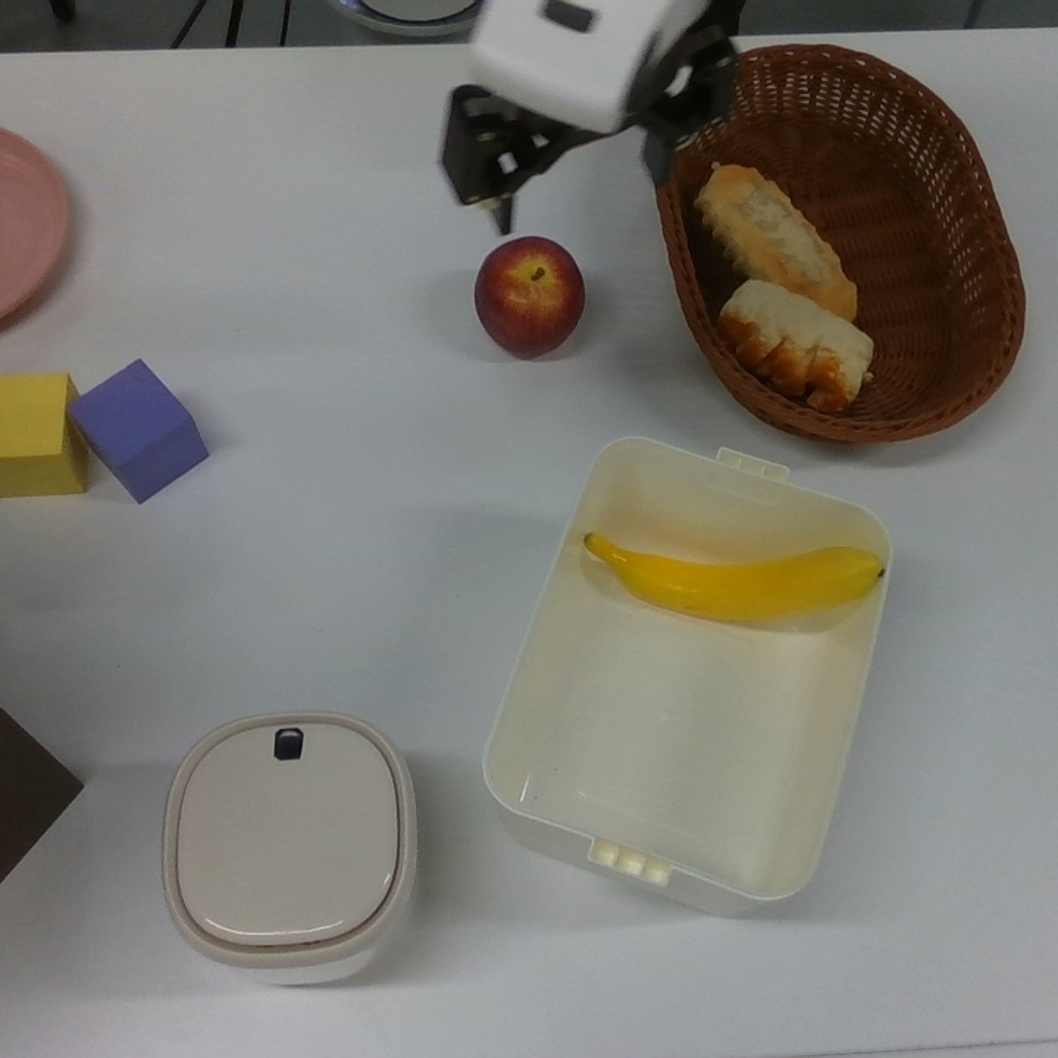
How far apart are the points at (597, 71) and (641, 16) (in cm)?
2.7
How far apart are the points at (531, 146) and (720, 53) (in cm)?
10.1
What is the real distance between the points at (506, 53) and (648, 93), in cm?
10.3
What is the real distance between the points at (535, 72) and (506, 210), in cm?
17.7
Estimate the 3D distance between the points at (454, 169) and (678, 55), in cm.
12.9
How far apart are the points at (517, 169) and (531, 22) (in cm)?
14.4
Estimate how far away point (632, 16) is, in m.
0.507
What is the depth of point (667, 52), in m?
0.568
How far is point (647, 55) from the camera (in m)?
0.526
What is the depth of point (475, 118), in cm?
60.8
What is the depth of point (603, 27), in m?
0.507
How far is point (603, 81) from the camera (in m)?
0.506
